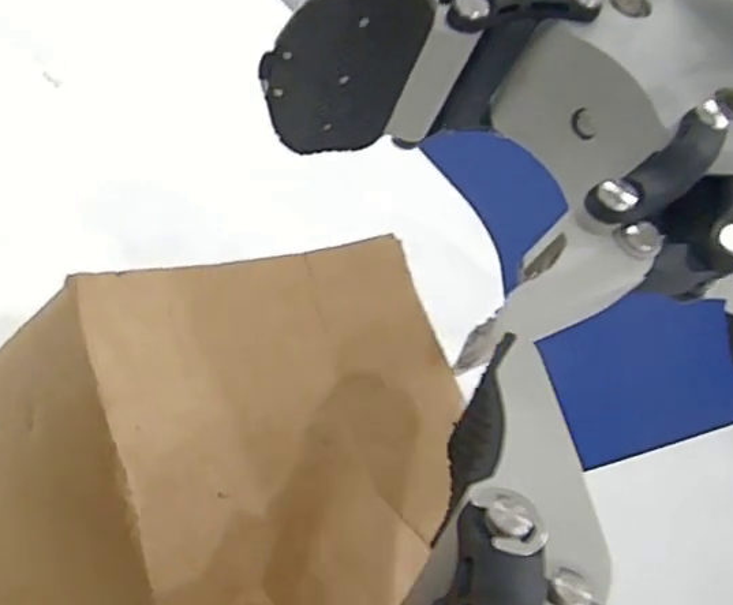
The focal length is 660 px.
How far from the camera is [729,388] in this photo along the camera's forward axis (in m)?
1.097

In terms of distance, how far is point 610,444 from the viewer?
1.175 metres

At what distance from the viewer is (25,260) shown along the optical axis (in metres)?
0.203

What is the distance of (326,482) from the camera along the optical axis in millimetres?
130

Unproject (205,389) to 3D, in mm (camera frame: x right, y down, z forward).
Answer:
(-29, 16, 120)

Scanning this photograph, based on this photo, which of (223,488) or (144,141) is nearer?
(223,488)

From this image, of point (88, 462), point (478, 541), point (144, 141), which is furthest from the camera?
point (144, 141)

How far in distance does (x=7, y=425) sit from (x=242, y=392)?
0.051 meters

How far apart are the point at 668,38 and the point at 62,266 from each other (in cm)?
18.9

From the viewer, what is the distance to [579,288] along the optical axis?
0.519 feet

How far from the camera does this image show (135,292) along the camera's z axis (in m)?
0.119

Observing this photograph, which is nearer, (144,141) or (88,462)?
(88,462)

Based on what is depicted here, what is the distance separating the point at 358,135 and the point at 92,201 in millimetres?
119

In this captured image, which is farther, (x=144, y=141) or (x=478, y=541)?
(x=144, y=141)

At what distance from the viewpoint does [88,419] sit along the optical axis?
4.20 inches

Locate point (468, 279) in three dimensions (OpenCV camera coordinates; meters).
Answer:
(0.073, -0.017, 0.531)

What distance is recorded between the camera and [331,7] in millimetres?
157

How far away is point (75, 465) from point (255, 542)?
0.115 feet

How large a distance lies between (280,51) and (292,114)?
1.8 centimetres

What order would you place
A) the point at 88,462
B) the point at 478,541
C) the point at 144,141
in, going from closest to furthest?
the point at 478,541 < the point at 88,462 < the point at 144,141

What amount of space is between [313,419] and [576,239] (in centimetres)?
7.1

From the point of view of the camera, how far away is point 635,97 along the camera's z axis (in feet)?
0.598

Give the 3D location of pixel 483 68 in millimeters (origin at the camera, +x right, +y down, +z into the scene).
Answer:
(30, -62, 189)
